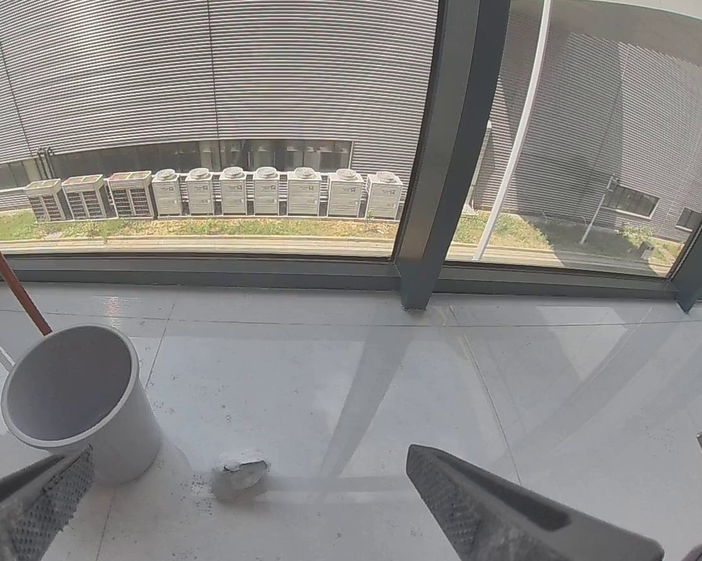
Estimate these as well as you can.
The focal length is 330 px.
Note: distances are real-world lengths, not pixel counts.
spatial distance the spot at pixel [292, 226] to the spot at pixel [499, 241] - 66.5 cm
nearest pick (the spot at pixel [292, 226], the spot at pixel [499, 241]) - the spot at pixel [292, 226]
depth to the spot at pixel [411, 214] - 92.5 cm
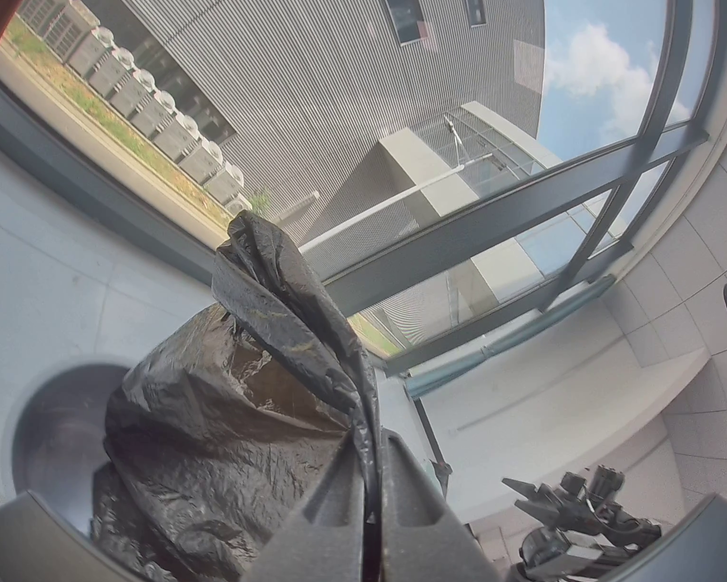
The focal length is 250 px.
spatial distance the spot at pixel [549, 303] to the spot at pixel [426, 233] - 249.3 cm
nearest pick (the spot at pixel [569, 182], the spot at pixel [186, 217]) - the spot at pixel [186, 217]
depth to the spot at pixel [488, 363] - 284.8 cm
